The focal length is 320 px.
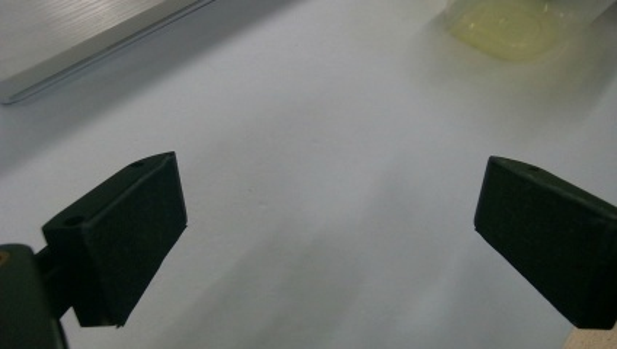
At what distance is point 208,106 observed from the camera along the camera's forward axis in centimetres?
17.6

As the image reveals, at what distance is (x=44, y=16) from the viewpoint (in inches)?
7.60

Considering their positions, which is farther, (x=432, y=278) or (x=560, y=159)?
(x=560, y=159)

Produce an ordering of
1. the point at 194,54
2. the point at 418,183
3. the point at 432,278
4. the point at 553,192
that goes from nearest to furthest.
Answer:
the point at 553,192
the point at 432,278
the point at 418,183
the point at 194,54

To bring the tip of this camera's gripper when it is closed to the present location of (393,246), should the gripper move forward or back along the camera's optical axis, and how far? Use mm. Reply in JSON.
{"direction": "forward", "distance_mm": 26}

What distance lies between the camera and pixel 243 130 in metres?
0.17

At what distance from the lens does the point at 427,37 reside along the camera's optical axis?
8.06 inches

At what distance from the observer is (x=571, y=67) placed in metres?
0.19

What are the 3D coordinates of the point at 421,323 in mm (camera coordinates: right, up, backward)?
(44, -58, -122)

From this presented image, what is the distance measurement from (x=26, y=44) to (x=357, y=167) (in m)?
0.20

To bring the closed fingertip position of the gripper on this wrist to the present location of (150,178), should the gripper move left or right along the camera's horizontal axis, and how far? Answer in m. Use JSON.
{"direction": "left", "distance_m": 0.049}

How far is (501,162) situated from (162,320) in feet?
0.43

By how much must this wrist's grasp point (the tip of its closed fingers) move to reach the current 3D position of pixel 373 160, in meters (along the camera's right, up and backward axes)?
(0.023, 0.009, -0.047)

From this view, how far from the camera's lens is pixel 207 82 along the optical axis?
18.5 cm

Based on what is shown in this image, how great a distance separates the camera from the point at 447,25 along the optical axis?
21.0 cm

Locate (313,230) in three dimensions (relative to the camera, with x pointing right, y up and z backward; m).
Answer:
(0.002, -0.025, -0.141)

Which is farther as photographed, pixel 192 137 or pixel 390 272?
pixel 192 137

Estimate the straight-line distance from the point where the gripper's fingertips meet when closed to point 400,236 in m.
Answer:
0.05

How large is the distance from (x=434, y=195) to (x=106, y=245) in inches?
5.20

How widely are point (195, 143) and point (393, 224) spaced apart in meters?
0.11

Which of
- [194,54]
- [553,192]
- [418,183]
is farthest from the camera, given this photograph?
[194,54]

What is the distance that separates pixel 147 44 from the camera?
20.1 centimetres

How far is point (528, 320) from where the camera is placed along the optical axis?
123 millimetres

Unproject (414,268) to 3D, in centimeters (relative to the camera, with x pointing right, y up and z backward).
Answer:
(4.4, -3.9, -13.3)

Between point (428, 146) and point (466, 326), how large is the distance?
85 mm

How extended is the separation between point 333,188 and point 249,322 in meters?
0.07

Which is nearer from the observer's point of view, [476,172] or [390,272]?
[390,272]
